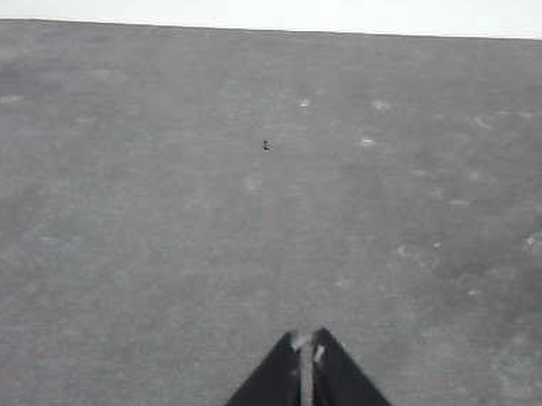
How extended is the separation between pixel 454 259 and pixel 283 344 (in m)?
0.257

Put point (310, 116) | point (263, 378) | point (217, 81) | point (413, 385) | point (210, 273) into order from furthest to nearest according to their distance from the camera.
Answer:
point (217, 81) → point (310, 116) → point (210, 273) → point (413, 385) → point (263, 378)

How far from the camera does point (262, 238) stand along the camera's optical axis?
374 mm

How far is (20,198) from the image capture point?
1.346 feet

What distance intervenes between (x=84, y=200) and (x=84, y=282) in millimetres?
84

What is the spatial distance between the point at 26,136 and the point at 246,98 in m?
0.178

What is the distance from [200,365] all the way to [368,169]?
21.0cm

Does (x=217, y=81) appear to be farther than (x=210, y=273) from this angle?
Yes

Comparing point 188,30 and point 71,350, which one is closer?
point 71,350

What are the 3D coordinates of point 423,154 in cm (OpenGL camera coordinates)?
(11.2, 3.5, -46.6)

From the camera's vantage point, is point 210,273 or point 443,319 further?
point 210,273

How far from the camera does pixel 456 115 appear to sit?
527 millimetres

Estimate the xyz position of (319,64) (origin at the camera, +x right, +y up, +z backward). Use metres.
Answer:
(0.047, 0.136, -0.625)

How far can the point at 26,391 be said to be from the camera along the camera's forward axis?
279 millimetres

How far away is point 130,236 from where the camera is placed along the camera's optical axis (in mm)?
375

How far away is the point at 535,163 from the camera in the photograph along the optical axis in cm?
45.7

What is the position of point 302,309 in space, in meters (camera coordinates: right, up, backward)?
(0.016, -0.053, -0.321)

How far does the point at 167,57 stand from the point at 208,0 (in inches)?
4.44

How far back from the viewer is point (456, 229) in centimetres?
38.3

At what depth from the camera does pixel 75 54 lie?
0.638m

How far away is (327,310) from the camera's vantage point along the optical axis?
1.049 ft

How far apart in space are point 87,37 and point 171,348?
47.4cm

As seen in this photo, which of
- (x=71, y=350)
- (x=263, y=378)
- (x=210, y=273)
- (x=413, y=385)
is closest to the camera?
(x=263, y=378)
